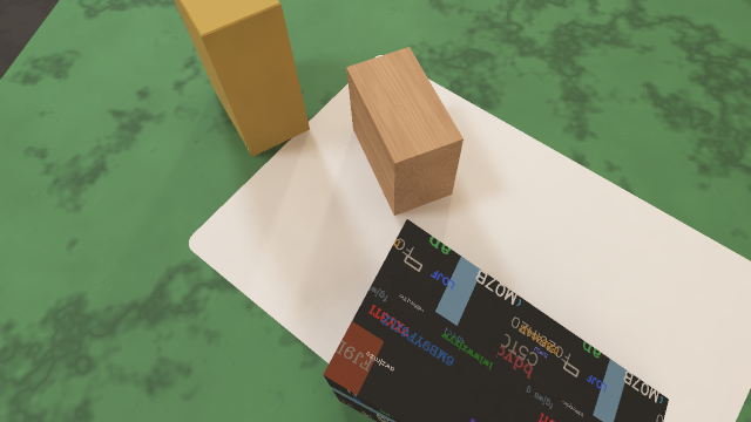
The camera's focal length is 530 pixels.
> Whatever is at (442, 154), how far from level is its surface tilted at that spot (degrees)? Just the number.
90
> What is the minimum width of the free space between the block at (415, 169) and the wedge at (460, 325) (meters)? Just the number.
0.042
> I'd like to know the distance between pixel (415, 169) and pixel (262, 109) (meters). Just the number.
0.110
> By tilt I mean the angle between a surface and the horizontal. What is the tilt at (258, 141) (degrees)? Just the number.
90
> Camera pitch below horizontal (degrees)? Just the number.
62
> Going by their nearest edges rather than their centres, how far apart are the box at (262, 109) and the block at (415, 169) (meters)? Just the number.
0.031
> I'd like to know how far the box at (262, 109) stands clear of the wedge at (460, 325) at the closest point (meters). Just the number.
0.130
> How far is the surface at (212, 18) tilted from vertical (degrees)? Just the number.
90
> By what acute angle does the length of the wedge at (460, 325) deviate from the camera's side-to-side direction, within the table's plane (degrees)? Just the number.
27
